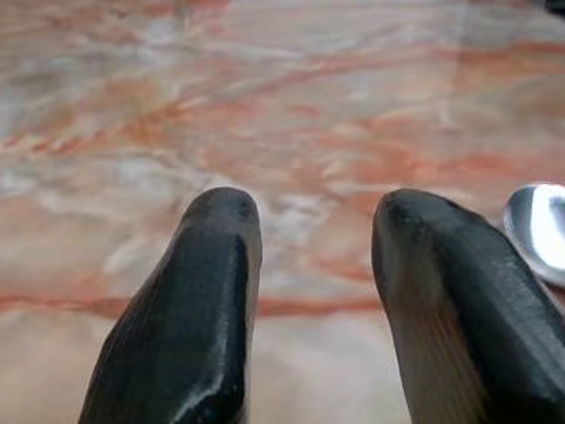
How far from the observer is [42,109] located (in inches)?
17.00

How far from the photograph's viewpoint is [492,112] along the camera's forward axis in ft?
1.329

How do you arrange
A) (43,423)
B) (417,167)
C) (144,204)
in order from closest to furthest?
(43,423)
(144,204)
(417,167)

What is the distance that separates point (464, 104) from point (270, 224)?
21.0 centimetres

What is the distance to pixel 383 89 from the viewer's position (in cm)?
45.5

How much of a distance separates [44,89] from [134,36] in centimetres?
19.2

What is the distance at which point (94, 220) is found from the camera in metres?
0.280

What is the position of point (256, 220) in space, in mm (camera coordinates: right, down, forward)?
(-5, 2, 100)

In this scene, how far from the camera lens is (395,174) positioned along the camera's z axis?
320 millimetres

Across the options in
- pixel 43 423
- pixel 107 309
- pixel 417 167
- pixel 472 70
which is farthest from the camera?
pixel 472 70

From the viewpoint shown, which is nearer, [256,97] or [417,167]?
[417,167]

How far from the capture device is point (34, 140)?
1.223 feet

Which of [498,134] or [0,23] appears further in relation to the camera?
[0,23]

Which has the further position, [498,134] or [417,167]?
[498,134]

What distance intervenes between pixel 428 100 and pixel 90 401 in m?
0.399

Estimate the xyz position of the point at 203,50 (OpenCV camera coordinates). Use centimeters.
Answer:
(-7.9, -15.9, 57.4)

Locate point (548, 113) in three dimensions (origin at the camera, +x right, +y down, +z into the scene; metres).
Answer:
(0.175, -0.065, 0.403)

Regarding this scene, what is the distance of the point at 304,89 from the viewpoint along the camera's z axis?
1.508ft

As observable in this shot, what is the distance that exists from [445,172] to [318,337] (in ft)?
0.504

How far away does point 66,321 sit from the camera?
0.698ft

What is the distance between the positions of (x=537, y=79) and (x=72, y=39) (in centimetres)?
48.0

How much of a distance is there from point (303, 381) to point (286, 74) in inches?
13.75

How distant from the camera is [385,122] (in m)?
0.393
